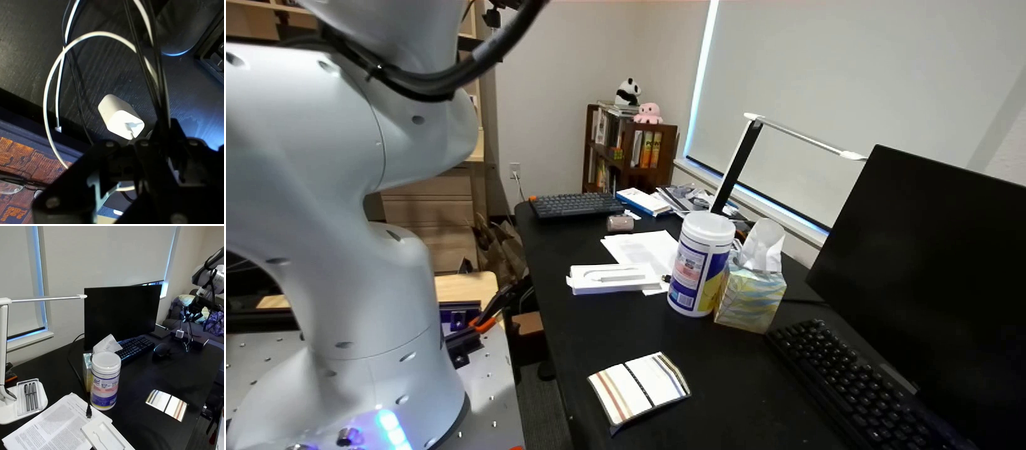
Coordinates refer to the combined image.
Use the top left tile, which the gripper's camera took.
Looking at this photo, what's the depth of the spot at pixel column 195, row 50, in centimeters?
The depth of the spot at pixel column 195, row 50 is 35.6 cm.
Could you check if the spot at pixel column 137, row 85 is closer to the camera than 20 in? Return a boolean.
true
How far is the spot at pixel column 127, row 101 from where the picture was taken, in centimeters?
The estimated depth of the spot at pixel column 127, row 101 from the camera is 36.2 cm.
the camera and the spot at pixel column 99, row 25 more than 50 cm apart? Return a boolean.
false
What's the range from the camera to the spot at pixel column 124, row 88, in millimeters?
The estimated depth of the spot at pixel column 124, row 88 from the camera is 351 mm.
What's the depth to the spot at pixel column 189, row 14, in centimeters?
The distance from the camera to the spot at pixel column 189, row 14 is 29.6 cm.
